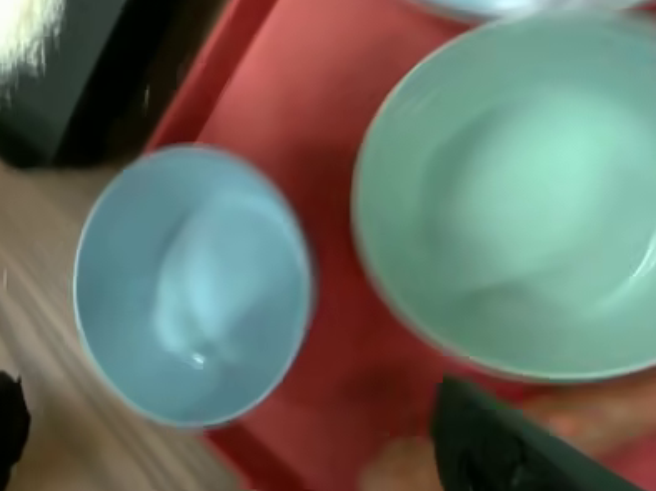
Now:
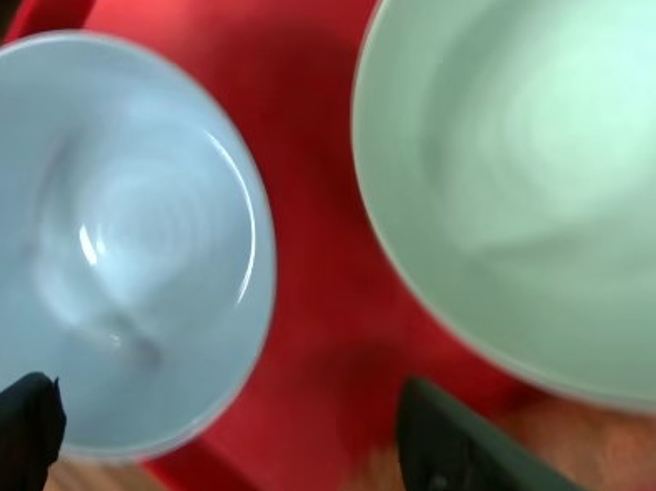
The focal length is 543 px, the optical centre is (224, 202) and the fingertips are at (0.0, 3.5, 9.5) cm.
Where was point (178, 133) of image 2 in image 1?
[254, 214]
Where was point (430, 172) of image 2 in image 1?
[424, 237]
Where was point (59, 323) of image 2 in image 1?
[165, 349]
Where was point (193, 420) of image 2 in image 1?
[239, 411]
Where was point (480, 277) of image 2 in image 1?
[469, 310]
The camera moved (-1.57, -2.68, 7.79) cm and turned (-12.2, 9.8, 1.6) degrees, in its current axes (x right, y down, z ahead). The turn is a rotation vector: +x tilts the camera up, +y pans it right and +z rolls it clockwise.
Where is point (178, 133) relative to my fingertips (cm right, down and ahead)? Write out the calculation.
In image 1: (254, 214)
Lens distortion: small
With the camera's turn undone = (254, 214) rotated by (12.2, -9.8, -1.6) degrees = (159, 97)
Shift in y = 97 - 133 = -36 px
Pixels from centre = 97 - 202 = -105 px
Depth = (focal length × move down - pixels from centre × move ahead) / shift = (543 × (-2.68) - (-105) × 7.79) / (-36) = (-1455.24 - (-817.95)) / (-36) = -637.29 / (-36) = 17.7 cm
Right of the camera = (x - centre x) × depth / focal length = (178 - 224) × 17.7 / 543 = -1.5 cm
Down from the camera = (y - centre y) × depth / focal length = (133 - 202) × 17.7 / 543 = -2.2 cm
From the fingertips = (right, down, depth) - fingertips = (-1.5, -2.2, 17.7) - (0.0, 3.5, 9.5) = (-1.5, -5.7, 8.2) cm
Would the fingertips close on that exact spot? no
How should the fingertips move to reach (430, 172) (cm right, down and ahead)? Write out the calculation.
In image 1: (424, 237)
Lens distortion: small
With the camera's turn undone = (424, 237) rotated by (12.2, -9.8, -1.6) degrees = (324, 117)
Shift in x = 324 - 430 = -106 px
Pixels from centre = 324 - 224 = 100 px
Depth = (focal length × move right - pixels from centre × move ahead) / shift = (543 × (-1.57) - 100 × 7.79) / (-106) = (-852.51 - 779) / (-106) = -1631.51 / (-106) = 15.4 cm
Right of the camera = (x - centre x) × depth / focal length = (430 - 224) × 15.4 / 543 = 5.8 cm
Down from the camera = (y - centre y) × depth / focal length = (172 - 202) × 15.4 / 543 = -0.9 cm
From the fingertips = (right, down, depth) - fingertips = (5.8, -0.9, 15.4) - (0.0, 3.5, 9.5) = (5.8, -4.4, 5.9) cm
Would the fingertips close on that exact spot? no
